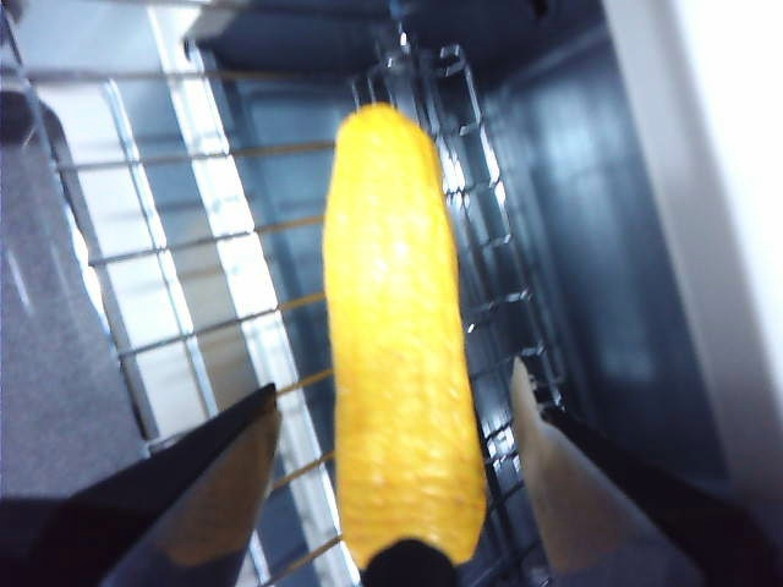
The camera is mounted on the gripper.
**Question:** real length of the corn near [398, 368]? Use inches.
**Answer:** In real life, the corn near [398, 368] is about 4.3 in long.

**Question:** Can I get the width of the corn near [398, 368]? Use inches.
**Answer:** To fit around the corn near [398, 368], the fingers should spread 1.3 in.

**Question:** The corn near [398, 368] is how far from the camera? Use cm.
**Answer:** The estimated depth of the corn near [398, 368] from the camera is 13.2 cm.

